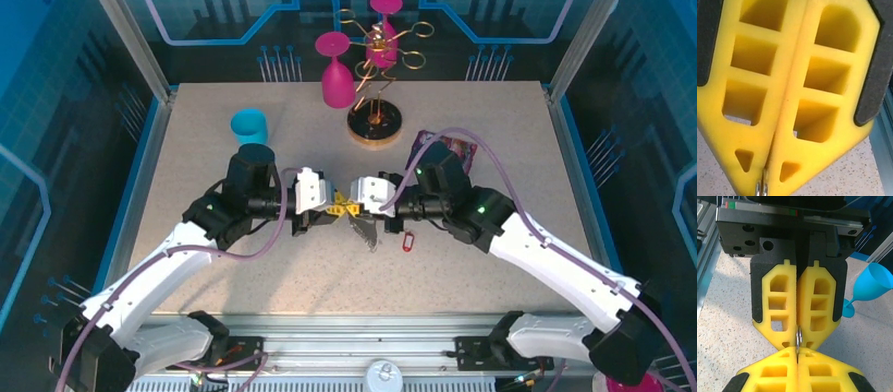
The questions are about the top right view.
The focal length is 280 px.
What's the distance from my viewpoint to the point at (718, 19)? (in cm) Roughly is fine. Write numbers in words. seven centimetres
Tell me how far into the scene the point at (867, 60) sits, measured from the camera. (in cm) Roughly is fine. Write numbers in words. seven centimetres
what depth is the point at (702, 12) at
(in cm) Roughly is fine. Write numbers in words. six centimetres
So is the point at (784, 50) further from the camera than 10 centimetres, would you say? no
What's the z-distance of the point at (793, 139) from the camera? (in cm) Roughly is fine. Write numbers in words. seven centimetres
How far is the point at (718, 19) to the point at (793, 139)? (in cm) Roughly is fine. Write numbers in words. three centimetres
